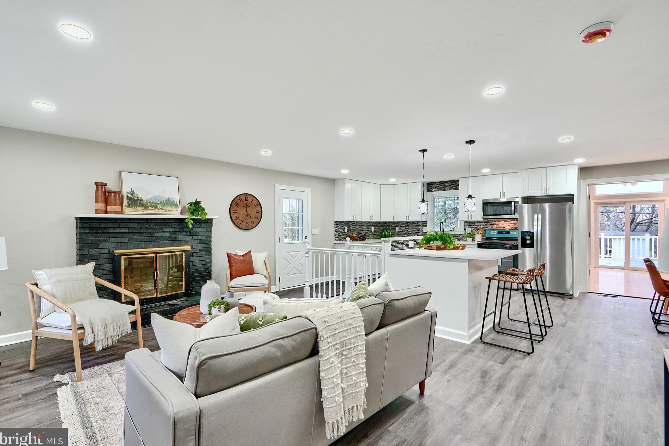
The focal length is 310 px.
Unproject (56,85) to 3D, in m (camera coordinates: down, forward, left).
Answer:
(-1.05, 2.43, 2.13)

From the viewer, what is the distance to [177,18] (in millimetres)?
1647

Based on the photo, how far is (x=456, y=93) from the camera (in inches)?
101

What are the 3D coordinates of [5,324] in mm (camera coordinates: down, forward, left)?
(1130, 3533, 3663)

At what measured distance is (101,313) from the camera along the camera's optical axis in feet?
9.60

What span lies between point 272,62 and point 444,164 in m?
4.15

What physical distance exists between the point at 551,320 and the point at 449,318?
1443mm

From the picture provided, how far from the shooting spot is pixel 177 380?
52.7 inches

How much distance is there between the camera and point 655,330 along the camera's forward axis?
3817 millimetres

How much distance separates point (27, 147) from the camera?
3.63m

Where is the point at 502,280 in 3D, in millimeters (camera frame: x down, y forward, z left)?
(623, 3411, -1825)

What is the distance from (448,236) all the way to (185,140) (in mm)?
3628

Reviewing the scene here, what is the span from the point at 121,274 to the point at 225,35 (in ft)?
11.7

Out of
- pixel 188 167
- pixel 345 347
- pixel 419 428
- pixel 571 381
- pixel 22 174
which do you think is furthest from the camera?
pixel 188 167

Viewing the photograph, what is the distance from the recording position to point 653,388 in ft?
8.23

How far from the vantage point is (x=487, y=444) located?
6.18 feet

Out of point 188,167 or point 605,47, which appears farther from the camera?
point 188,167

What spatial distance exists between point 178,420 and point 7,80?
2827 millimetres

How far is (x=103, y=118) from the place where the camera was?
3.19 metres

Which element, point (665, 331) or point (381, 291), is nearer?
point (381, 291)

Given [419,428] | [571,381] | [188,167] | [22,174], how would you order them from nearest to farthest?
1. [419,428]
2. [571,381]
3. [22,174]
4. [188,167]

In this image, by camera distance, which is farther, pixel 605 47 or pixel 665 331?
pixel 665 331

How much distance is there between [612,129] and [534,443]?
134 inches
